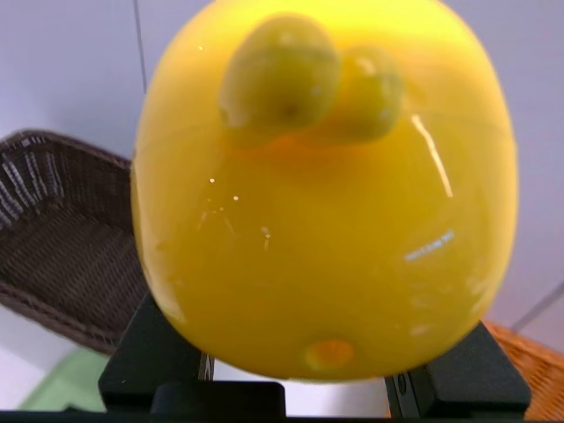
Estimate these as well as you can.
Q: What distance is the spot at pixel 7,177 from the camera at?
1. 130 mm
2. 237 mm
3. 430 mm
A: 3.
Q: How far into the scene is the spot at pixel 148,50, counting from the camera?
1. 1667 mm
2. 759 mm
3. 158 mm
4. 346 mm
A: 4.
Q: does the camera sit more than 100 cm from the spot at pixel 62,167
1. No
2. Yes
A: 1.
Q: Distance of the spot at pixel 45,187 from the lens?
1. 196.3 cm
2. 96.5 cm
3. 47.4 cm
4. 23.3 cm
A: 3.
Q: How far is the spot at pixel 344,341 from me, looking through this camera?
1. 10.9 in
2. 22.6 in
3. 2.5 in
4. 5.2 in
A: 3.
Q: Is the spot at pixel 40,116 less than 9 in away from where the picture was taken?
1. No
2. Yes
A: 1.
